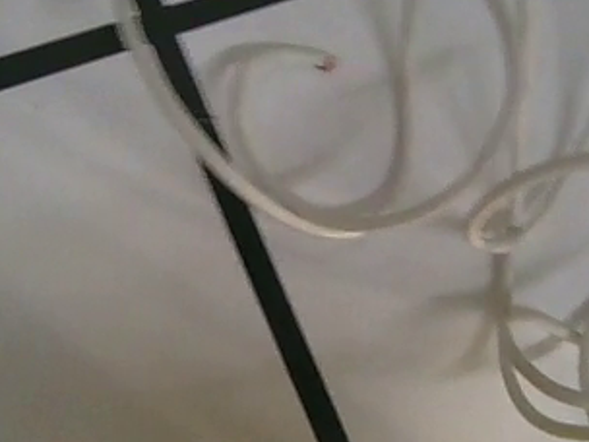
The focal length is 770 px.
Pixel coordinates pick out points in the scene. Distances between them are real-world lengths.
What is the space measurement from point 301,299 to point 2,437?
39mm

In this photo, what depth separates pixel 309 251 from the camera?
10.1cm

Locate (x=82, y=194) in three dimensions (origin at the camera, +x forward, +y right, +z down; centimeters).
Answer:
(9.5, -2.6, -0.3)

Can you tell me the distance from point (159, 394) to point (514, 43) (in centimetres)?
7.0

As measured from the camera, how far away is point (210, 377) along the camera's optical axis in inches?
3.74

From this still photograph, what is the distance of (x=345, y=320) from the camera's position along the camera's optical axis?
0.328 feet

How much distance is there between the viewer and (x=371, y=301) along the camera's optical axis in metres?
0.101

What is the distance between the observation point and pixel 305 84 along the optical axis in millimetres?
104

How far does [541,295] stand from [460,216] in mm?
16

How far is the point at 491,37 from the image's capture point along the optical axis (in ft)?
0.366

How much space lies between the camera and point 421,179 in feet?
0.347

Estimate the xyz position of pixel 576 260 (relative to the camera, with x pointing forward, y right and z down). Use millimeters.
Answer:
(109, 41, 6)

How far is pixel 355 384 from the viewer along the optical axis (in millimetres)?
99

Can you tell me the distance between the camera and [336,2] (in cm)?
10.7

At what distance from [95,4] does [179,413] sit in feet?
0.172

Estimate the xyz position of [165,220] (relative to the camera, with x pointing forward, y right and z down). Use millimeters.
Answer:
(97, -16, 0)

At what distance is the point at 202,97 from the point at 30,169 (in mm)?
23

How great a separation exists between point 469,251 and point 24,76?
62 millimetres
